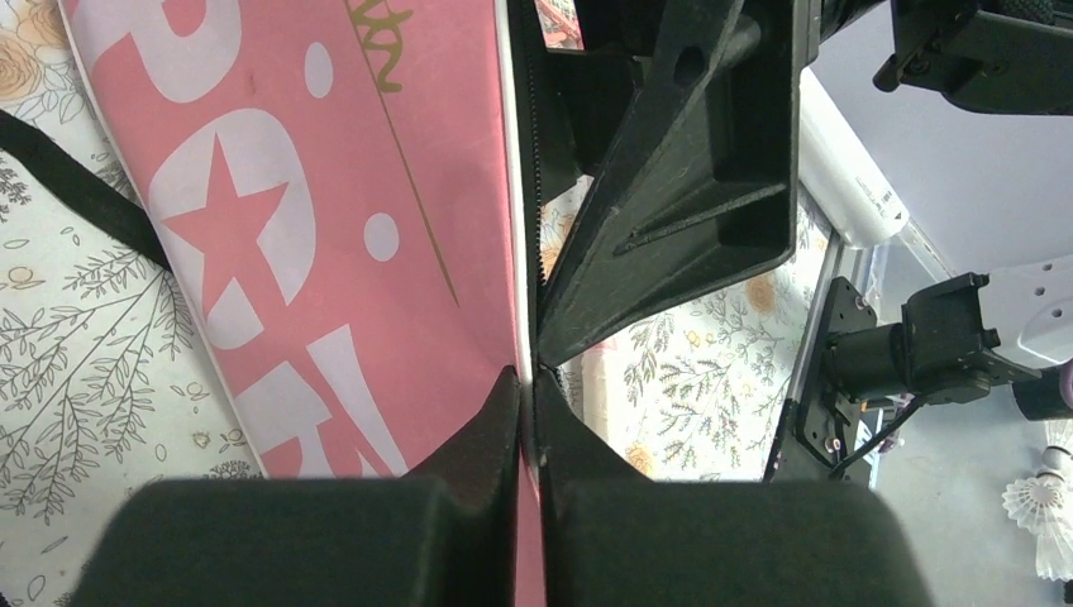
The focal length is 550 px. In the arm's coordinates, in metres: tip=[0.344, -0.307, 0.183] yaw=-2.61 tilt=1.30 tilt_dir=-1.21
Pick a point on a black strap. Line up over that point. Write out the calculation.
Black strap: pixel (76, 186)
Spot straight below the gripper: (365, 446)
Offset right in the image ≈ -0.148 m
Offset up in the image ≈ 0.106 m
Image right, in the arm's axes = (cos(yaw), sin(yaw)) = (cos(-2.61), sin(-2.61)) = (-0.862, -0.507)
Image up, in the arm's axes = (-sin(yaw), cos(yaw)) = (0.507, -0.862)
Move = offset right × image right + offset up × image up = -0.148 × (-0.862, -0.507) + 0.106 × (0.507, -0.862) = (0.181, -0.016) m
Target = tip + move = (0.344, -0.307) + (0.181, -0.016) = (0.525, -0.323) m
Distance to move = √(0.181² + (-0.016)²) = 0.182 m
Lined up to begin with (within 0.02 m)? 0.182 ≥ 0.02, so no
